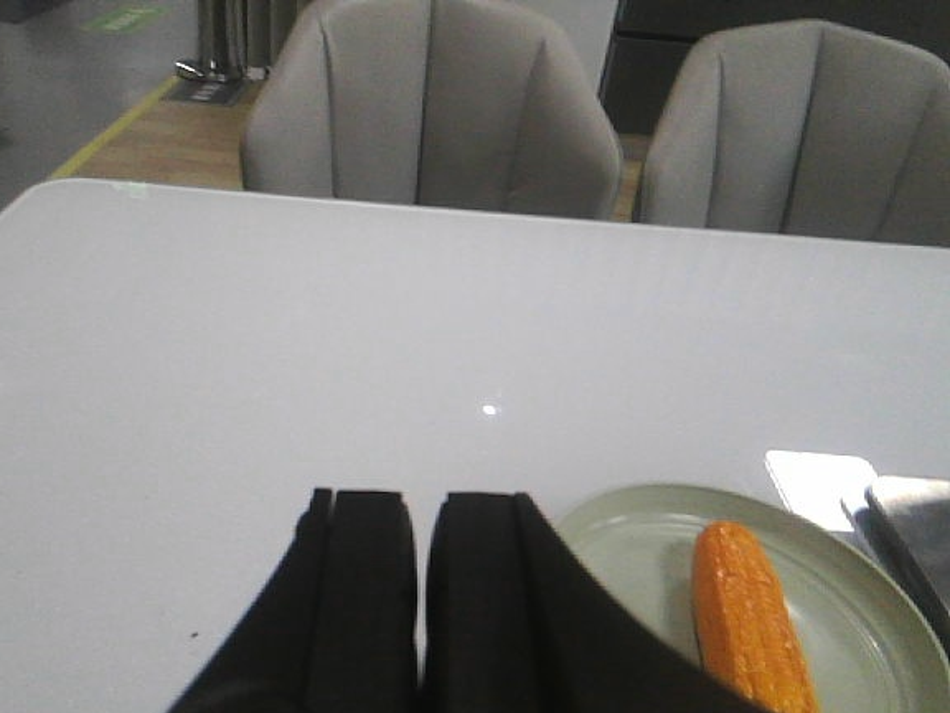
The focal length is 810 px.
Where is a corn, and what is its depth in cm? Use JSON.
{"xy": [749, 642], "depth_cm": 36.3}
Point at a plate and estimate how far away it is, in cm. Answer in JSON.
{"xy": [874, 656], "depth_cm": 40.8}
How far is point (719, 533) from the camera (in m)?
0.425
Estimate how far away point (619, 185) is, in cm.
106.2
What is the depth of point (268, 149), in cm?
100.9
